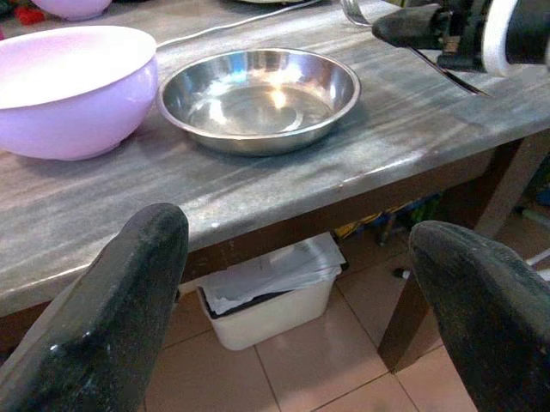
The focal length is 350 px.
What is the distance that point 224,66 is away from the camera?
1.032 ft

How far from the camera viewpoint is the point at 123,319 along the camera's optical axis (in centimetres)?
6.1

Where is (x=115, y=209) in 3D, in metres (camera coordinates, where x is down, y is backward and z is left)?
(0.003, -0.224, 0.105)

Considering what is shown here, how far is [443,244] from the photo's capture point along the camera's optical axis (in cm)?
8.6

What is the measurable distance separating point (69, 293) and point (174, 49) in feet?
1.40

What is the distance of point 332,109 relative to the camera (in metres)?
0.29

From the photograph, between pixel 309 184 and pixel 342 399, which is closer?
pixel 309 184

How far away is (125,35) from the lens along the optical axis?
0.28 meters

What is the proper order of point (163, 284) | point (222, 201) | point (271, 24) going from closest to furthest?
point (163, 284)
point (222, 201)
point (271, 24)

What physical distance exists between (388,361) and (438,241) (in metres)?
0.85

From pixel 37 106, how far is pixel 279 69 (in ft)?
0.64

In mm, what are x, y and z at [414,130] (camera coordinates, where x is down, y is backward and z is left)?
(-58, -272, -105)

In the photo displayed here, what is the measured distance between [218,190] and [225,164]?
0.091 feet

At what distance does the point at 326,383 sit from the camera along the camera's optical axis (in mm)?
827

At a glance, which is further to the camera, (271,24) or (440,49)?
(271,24)

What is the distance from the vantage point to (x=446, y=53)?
0.27 m

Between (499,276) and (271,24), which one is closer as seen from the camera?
(499,276)

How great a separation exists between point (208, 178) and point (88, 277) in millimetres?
182

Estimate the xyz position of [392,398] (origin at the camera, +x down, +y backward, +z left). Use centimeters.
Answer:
(44.5, -79.9, -26.0)

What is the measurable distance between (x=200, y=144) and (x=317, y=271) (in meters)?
0.53

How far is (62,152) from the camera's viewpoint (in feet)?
0.77

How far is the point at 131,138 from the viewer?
27.9 cm

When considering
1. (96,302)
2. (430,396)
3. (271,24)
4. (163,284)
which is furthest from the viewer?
(430,396)
